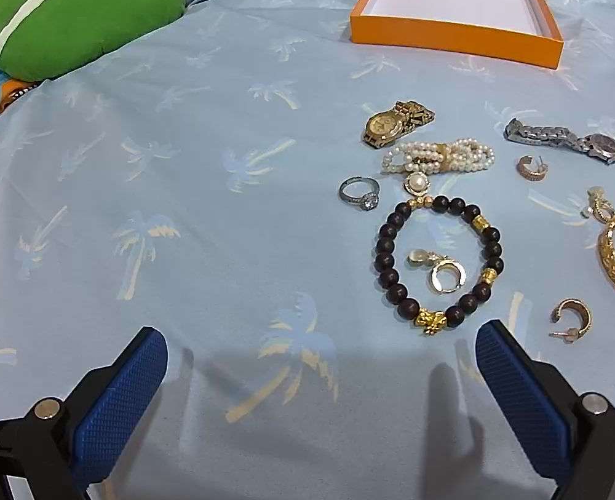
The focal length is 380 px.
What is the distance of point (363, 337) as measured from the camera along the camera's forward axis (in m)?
0.14

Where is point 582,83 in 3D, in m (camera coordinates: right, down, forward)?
(0.244, -0.141, 0.245)

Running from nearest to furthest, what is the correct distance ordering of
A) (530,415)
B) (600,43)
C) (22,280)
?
(530,415), (22,280), (600,43)

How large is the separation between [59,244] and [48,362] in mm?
79

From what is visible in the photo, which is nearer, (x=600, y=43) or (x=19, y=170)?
(x=19, y=170)

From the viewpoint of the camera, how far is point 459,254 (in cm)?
15.7

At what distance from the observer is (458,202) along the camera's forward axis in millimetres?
169

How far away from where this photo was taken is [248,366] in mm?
138

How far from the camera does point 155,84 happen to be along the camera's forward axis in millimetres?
319

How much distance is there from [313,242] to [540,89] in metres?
0.23

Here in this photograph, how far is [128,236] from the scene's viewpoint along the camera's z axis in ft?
0.62

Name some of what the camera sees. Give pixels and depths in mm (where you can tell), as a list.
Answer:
- dark bead bracelet [441,259]
- gold watch [394,121]: 210 mm
- light blue palm-print sheet [171,210]: 198 mm
- empty orange box [452,28]: 278 mm
- silver ring [359,193]
- green cushion [81,0]: 388 mm

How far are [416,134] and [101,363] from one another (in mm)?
212

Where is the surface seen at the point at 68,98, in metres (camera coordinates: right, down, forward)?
(-0.272, -0.163, 0.340)

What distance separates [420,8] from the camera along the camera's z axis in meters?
0.36

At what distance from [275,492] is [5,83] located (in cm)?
60.8

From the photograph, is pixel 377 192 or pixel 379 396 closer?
pixel 379 396

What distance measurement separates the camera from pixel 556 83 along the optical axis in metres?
0.25
